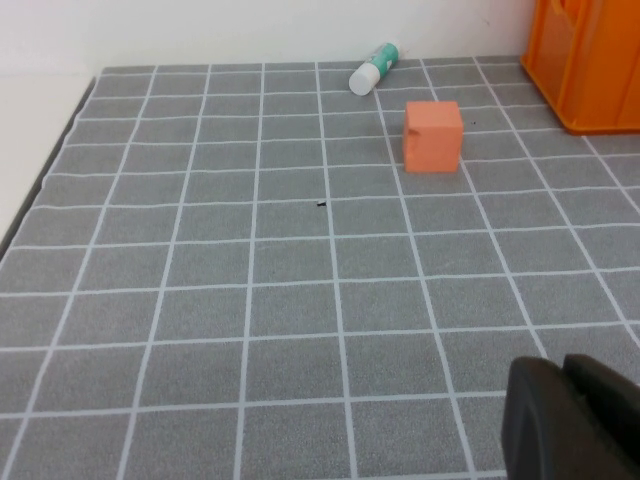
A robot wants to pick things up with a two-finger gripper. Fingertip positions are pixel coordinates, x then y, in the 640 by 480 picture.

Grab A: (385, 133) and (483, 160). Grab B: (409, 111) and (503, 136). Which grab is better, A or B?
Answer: A

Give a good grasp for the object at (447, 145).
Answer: [[387, 147], [470, 150]]

